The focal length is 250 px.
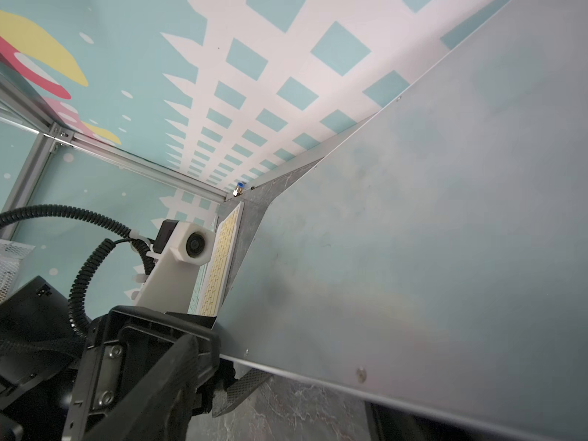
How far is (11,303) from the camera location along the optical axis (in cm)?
16.7

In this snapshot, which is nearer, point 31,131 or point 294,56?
point 294,56

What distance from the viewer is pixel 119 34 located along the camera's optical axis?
0.696 ft

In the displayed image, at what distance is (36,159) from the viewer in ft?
1.693

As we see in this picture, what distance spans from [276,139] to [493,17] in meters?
0.227

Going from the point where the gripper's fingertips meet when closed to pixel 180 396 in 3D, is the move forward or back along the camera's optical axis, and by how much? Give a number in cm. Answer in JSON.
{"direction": "back", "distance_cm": 2.0}

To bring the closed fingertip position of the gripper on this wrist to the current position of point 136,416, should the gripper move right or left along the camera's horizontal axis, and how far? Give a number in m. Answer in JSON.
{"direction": "left", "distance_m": 0.033}

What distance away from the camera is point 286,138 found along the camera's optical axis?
0.995ft

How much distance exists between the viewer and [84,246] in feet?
1.886

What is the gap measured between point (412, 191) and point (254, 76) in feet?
0.573

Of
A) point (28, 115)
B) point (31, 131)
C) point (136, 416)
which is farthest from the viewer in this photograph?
point (31, 131)

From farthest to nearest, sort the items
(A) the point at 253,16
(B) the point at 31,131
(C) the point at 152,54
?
1. (B) the point at 31,131
2. (C) the point at 152,54
3. (A) the point at 253,16

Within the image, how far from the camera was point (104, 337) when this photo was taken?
0.151 meters

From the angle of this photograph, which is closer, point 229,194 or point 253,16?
point 253,16

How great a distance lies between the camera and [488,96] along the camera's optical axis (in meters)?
0.103

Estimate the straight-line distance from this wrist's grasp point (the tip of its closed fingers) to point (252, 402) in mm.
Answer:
139

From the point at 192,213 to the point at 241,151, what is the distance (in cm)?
38.0

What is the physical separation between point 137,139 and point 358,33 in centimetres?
50.1

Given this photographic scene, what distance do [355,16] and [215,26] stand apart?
4.05 inches

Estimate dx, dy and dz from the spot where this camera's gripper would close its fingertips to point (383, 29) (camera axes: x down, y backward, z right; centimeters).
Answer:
(-15.5, -5.3, 5.9)

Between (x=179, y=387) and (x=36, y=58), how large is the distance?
449 millimetres

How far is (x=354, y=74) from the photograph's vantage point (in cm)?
18.5

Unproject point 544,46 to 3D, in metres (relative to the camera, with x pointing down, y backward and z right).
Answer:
(-0.058, -0.093, 0.089)

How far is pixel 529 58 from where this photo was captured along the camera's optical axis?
9.5 centimetres

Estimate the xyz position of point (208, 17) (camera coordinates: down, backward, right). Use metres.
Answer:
(-0.137, -0.172, -0.062)

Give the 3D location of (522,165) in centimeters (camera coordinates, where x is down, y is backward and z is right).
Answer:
(-1.6, -8.0, 7.0)

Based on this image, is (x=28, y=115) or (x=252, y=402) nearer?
(x=252, y=402)
